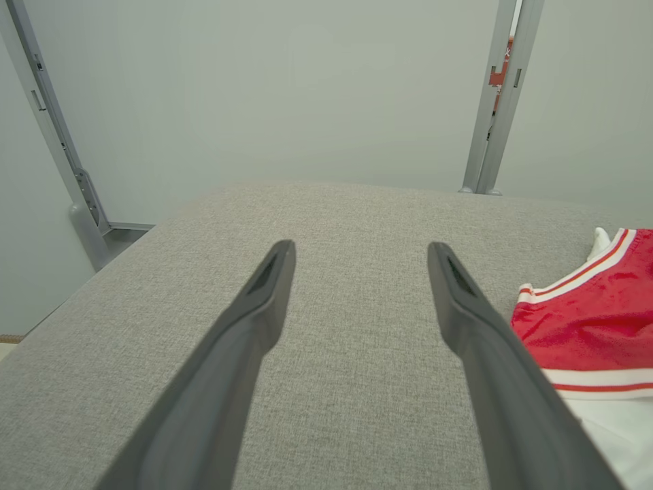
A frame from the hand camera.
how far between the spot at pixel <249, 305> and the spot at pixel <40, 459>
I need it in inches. approx. 8.2 inches
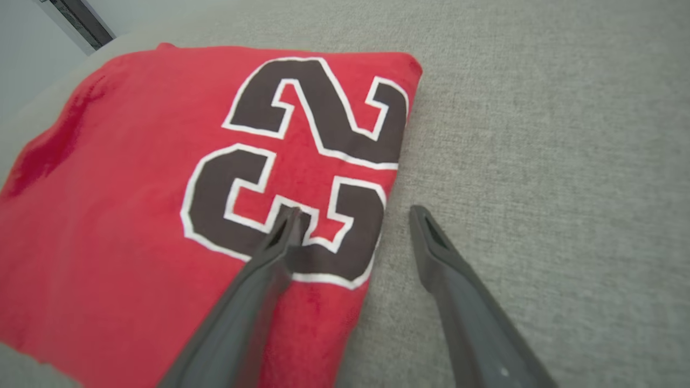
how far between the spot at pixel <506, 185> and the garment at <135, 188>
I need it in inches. approx. 6.0 inches
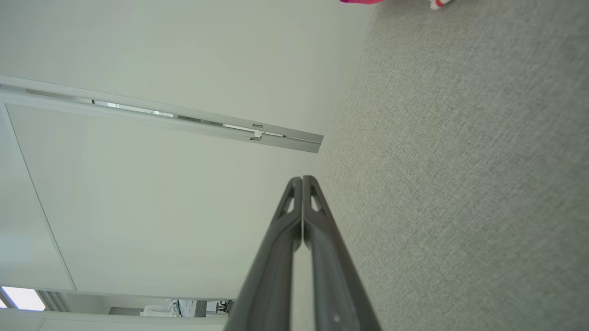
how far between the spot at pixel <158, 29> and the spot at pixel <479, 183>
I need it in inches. approx. 30.2 inches
